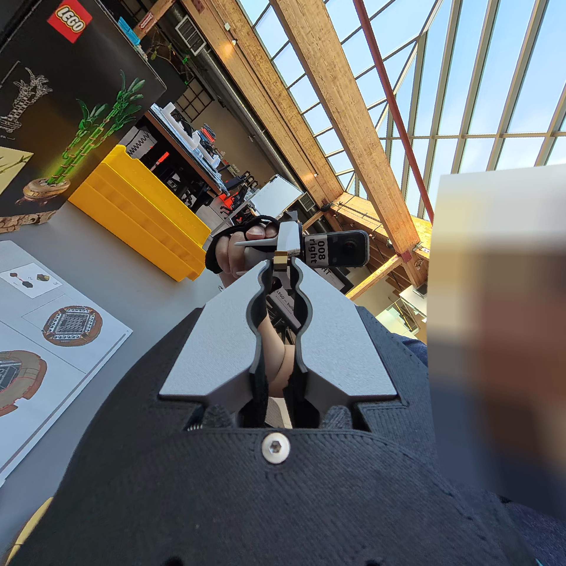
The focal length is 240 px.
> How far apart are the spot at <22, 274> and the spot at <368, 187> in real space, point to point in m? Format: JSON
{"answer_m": 5.41}
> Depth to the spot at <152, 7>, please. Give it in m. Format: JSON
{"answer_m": 4.90}
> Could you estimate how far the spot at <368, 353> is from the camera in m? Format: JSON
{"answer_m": 0.08}
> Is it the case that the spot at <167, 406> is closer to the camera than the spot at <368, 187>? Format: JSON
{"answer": true}
